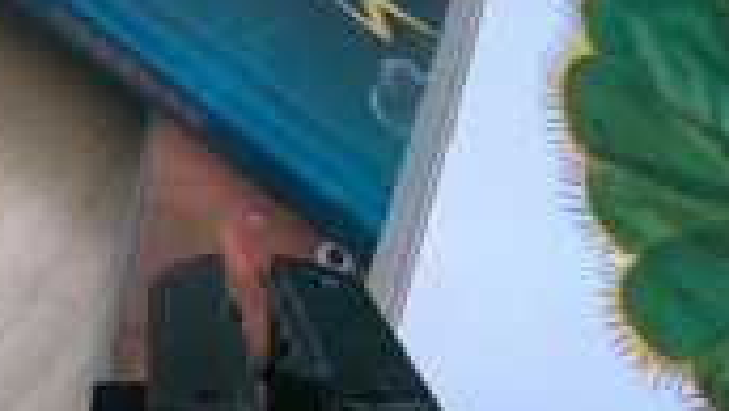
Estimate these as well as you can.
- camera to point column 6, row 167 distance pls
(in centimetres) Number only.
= 15.1
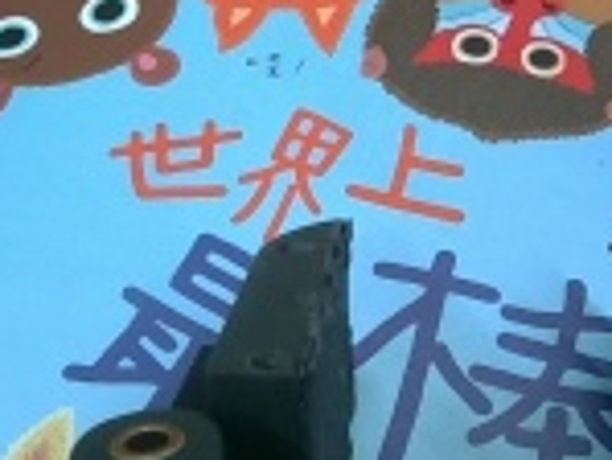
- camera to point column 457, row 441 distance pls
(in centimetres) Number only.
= 10.5
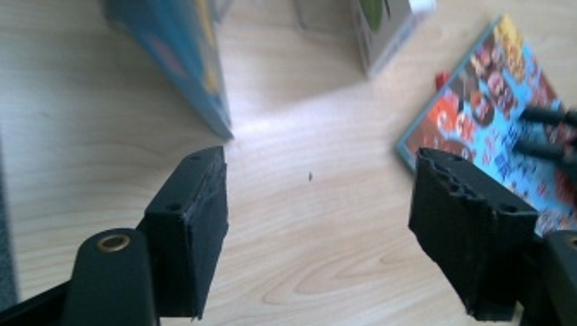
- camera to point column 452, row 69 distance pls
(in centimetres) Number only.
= 42.7
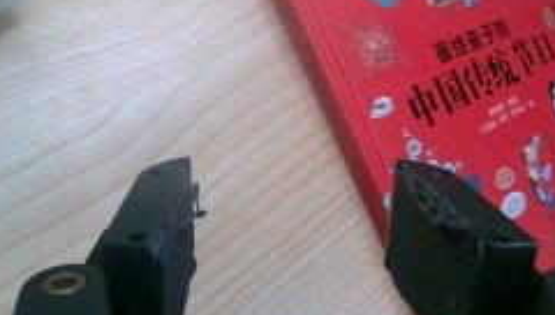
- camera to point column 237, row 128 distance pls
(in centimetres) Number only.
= 17.7
